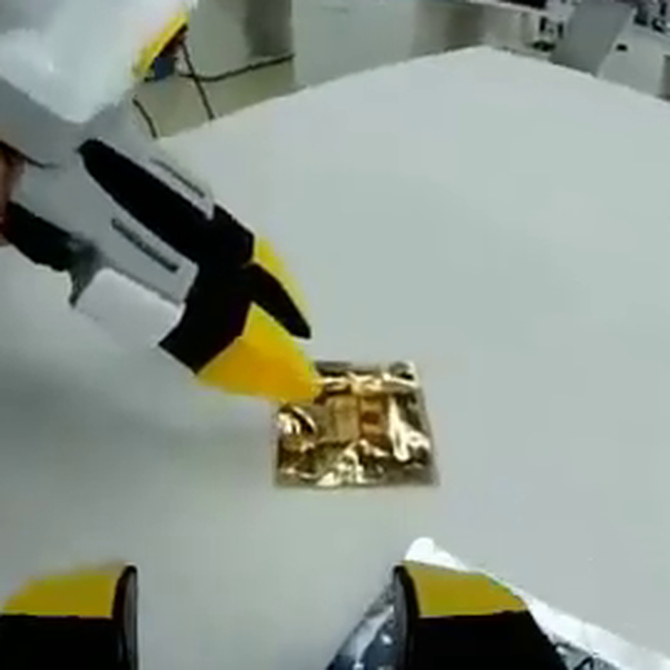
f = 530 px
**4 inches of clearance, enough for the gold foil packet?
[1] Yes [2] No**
[1]

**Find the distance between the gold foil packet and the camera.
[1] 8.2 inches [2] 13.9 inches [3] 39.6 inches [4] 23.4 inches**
[1]

